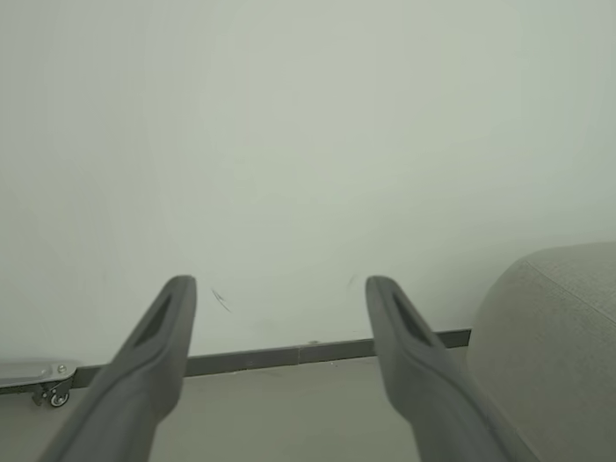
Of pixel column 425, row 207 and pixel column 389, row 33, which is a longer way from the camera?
Pixel column 425, row 207
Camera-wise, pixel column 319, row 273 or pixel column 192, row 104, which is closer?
Pixel column 192, row 104
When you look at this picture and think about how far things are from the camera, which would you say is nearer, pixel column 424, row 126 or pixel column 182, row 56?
Pixel column 182, row 56
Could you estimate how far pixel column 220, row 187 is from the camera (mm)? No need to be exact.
~768 mm
